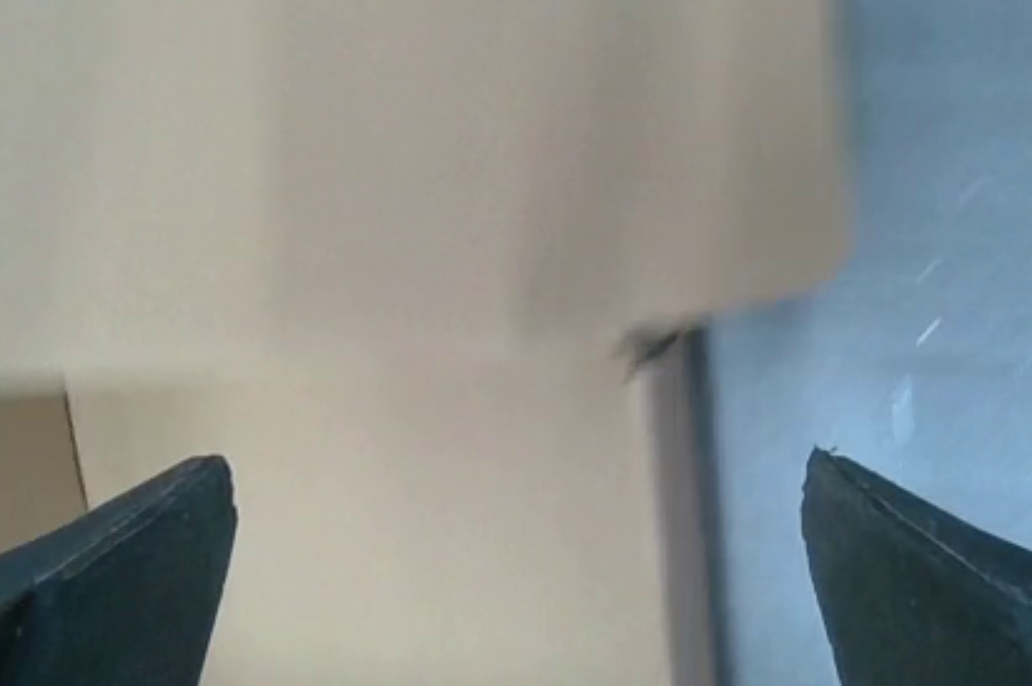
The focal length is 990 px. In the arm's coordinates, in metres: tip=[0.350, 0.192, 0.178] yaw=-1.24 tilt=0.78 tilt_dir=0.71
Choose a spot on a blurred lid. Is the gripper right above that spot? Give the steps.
Blurred lid: pixel (311, 68)
Where the gripper would land: (702, 327)
Error right in the image: about -0.133 m
Error up in the image: about 0.083 m
Image right, in the arm's axes = (cos(yaw), sin(yaw)) = (cos(-1.24), sin(-1.24)) = (0.325, -0.946)
Image up, in the arm's axes = (-sin(yaw), cos(yaw)) = (0.946, 0.325)
Move = error right * image right + error up * image up = -0.133 * (0.325, -0.946) + 0.083 * (0.946, 0.325) = (0.035, 0.153) m
New position = tip + move = (0.350, 0.192) + (0.035, 0.153) = (0.385, 0.345) m
Length of the move = sqrt(0.035^2 + 0.153^2) = 0.157 m
Lined up (within 0.02 m)? 0.157 >= 0.02, so no
